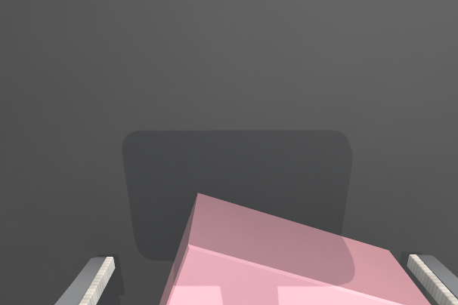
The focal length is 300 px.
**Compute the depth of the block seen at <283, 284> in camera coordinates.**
Roughly 0.077m from the viewpoint.

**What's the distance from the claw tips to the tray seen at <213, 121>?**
I estimate 0.051m.

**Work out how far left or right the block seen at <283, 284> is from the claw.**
Approximately 0.003m right.

